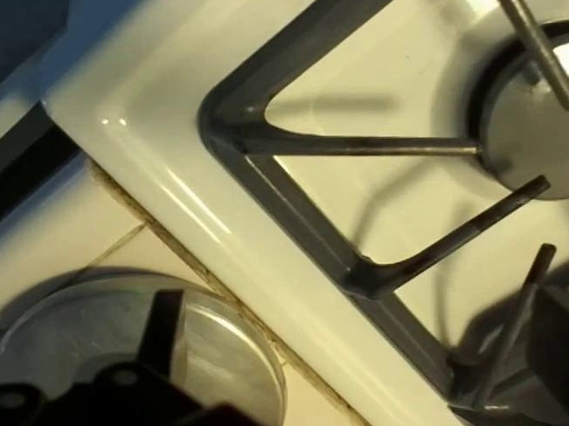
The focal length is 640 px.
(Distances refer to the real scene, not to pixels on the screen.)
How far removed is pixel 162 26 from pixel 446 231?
0.620 feet

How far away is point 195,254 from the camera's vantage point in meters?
0.31

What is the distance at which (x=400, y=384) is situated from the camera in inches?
14.45

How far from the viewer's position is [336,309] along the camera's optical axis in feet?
1.11

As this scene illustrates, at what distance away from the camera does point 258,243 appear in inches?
12.32

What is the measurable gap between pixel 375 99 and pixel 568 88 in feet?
0.28

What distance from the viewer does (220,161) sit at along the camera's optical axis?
287 mm

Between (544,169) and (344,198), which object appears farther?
(344,198)

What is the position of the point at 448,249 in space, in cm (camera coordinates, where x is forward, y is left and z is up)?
(30.3, -7.6, -1.7)

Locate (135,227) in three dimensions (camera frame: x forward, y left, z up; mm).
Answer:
(297, 70, -7)

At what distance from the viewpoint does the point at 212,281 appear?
323 mm

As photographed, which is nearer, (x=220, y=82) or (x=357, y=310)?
(x=220, y=82)

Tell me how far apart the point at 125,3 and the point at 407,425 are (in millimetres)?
280

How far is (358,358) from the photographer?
0.35 m

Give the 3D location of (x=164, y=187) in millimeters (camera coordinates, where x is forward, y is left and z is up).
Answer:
(291, 55, 12)

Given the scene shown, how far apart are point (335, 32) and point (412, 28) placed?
0.06m

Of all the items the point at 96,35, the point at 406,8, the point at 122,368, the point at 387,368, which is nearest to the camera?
the point at 122,368

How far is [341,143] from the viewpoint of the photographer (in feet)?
0.86

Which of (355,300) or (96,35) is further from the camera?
(355,300)

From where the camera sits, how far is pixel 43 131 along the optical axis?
0.33 m

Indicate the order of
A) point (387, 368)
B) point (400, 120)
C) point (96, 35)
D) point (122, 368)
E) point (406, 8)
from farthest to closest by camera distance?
point (387, 368) → point (400, 120) → point (406, 8) → point (96, 35) → point (122, 368)

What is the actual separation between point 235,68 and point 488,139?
0.399ft
